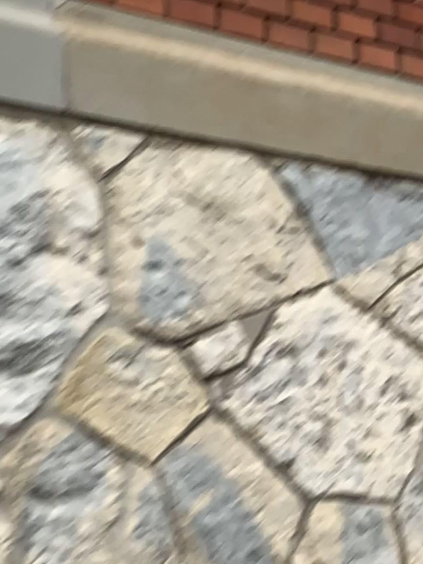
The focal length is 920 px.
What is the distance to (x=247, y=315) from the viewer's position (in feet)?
6.20

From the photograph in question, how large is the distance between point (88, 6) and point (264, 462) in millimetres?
1048

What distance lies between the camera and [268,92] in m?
2.05

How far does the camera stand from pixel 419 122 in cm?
226

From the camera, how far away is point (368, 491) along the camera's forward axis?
195 cm

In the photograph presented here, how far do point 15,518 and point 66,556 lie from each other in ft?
0.39

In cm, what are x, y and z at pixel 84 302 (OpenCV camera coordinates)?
(-24, 4, 171)

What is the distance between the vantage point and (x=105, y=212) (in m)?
1.78

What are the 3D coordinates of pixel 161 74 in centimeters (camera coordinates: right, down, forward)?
(-10, -43, 193)

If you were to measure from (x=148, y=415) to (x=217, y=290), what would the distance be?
30 cm

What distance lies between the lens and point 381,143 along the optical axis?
7.17 feet

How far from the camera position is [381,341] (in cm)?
206

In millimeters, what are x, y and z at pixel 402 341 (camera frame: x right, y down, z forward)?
(427, 135, 2089)

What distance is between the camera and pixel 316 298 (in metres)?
1.99

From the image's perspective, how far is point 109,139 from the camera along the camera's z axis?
1823mm
